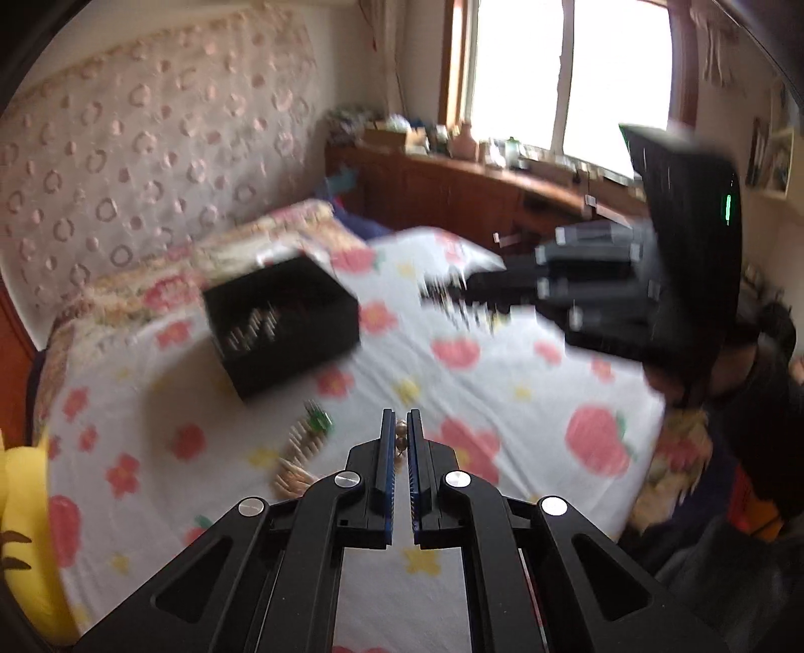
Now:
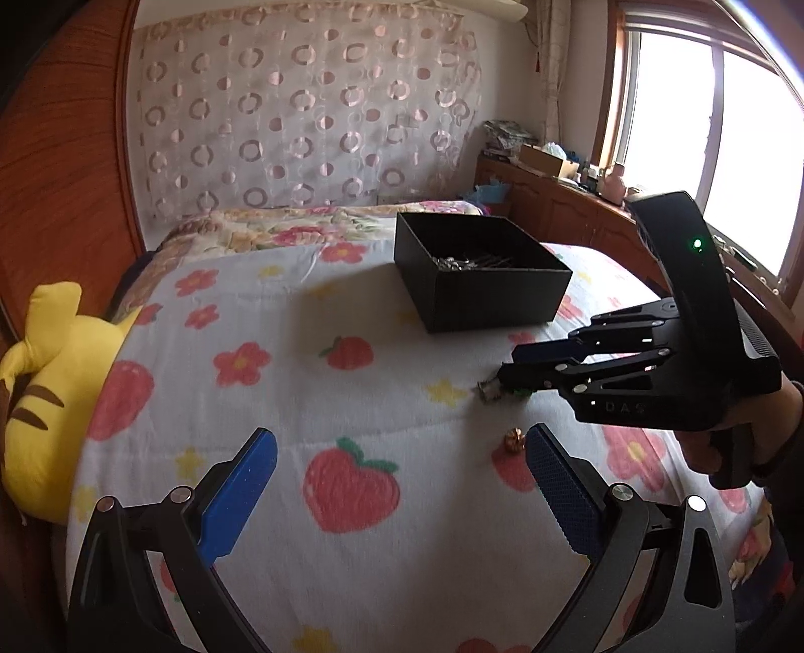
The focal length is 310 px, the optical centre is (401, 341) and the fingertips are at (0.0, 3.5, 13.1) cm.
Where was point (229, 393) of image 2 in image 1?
[124, 502]
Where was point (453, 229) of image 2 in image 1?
[255, 286]
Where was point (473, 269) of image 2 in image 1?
[264, 334]
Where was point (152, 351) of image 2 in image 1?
[67, 481]
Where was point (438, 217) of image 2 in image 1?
[238, 283]
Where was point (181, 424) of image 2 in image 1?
[105, 536]
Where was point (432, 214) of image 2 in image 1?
[233, 280]
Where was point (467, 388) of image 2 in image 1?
[278, 447]
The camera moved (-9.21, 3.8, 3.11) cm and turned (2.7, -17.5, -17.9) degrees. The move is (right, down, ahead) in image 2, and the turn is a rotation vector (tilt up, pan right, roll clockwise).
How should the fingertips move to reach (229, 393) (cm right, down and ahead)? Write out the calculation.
Match in image 1: (124, 502)
Lens distortion: too large to triangulate
Estimated depth ≈ 17.8 cm
Right of the camera ≈ -11.3 cm
Down from the camera ≈ 3.4 cm
Offset = (right, down, depth) - fingertips = (-11.3, 3.4, 17.8) - (0.0, 3.5, 13.1) = (-11.3, -0.1, 4.7) cm
Between the fingers? no
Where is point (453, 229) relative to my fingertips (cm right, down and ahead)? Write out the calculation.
Match in image 1: (255, 286)
Lens distortion: too large to triangulate
Estimated depth ≈ 31.2 cm
Right of the camera ≈ 5.5 cm
Down from the camera ≈ -12.0 cm
Offset = (right, down, depth) - fingertips = (5.5, -12.0, 31.2) - (0.0, 3.5, 13.1) = (5.5, -15.5, 18.1) cm
Between the fingers? no
